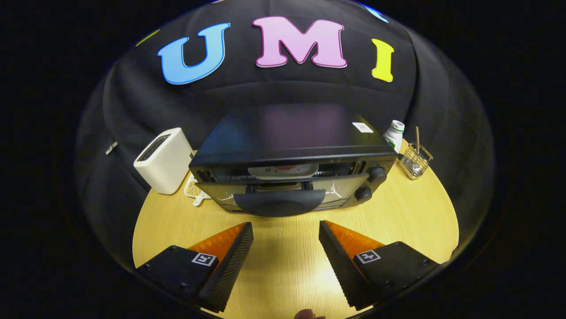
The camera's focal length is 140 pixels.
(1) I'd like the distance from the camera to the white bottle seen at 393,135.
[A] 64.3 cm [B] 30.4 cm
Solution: B
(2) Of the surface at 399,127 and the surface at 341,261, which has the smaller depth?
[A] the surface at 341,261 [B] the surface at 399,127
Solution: A
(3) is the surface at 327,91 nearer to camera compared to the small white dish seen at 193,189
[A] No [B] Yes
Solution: A
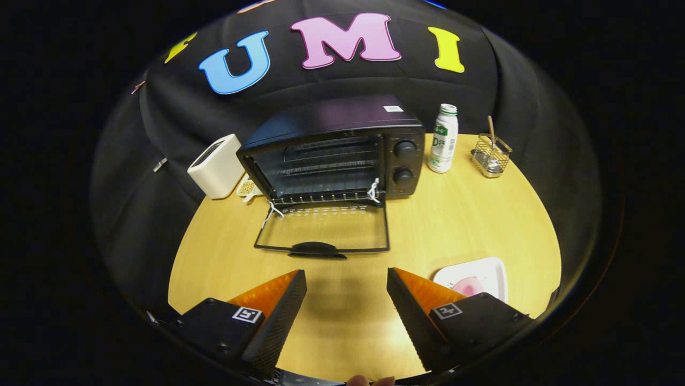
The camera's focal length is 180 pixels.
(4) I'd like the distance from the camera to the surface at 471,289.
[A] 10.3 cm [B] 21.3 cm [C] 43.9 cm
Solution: B
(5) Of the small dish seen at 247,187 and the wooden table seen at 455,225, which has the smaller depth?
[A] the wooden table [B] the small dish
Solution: A
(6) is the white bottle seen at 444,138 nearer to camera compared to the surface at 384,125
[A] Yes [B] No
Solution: B
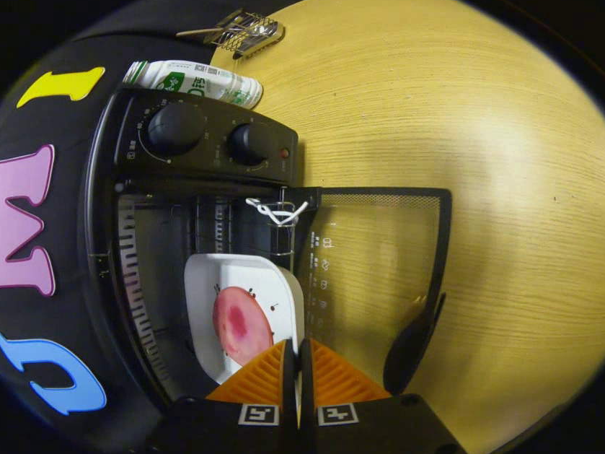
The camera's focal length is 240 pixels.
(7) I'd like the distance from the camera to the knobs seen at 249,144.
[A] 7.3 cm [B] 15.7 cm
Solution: B
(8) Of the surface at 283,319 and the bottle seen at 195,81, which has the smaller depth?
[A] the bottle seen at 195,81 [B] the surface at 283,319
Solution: B
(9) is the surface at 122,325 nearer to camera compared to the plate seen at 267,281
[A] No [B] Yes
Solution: B
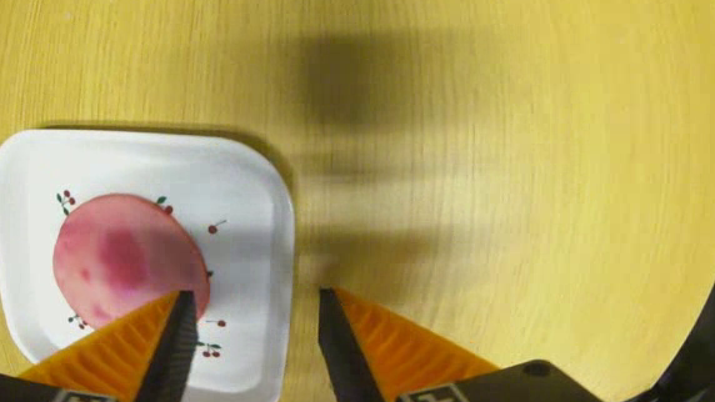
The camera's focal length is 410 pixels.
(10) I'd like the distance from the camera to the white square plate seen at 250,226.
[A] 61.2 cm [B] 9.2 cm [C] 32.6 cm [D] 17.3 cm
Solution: D
